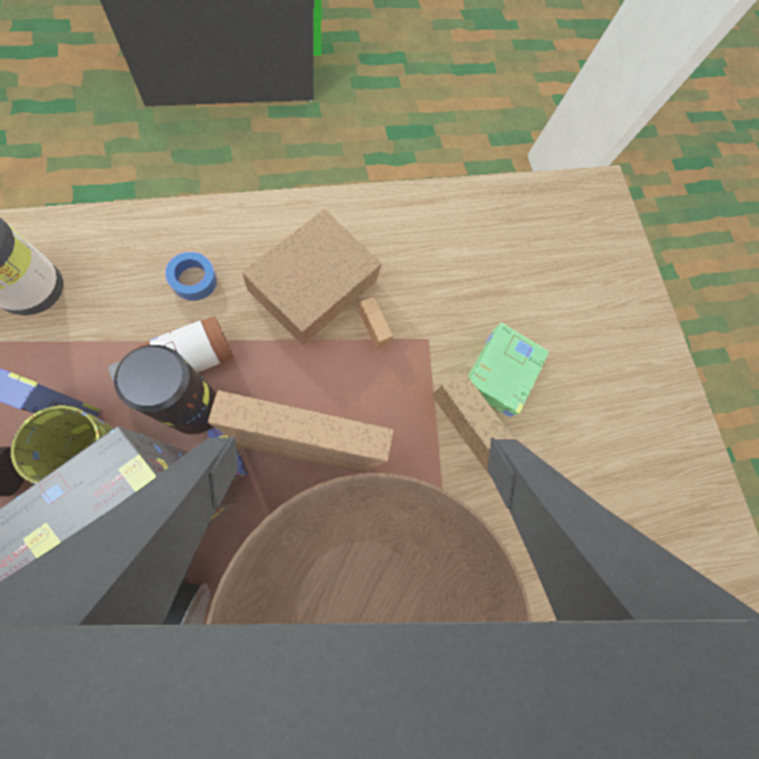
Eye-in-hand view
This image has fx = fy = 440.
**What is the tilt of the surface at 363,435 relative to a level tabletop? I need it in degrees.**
0

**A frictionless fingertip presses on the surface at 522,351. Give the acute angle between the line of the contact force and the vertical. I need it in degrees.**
0

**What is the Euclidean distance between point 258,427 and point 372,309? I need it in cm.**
22.7

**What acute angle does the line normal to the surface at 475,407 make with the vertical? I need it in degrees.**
0

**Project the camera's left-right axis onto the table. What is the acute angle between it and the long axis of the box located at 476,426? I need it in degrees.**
55

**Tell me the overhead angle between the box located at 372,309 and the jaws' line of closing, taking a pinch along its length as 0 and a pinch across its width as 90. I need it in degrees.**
64

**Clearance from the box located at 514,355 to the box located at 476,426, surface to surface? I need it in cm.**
0.5

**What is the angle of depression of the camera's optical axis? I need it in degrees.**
73

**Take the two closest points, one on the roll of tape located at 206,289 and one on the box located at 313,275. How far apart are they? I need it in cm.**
3.4

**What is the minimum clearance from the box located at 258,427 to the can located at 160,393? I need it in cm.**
3.1

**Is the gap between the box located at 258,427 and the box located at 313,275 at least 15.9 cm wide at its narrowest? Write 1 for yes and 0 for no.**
0

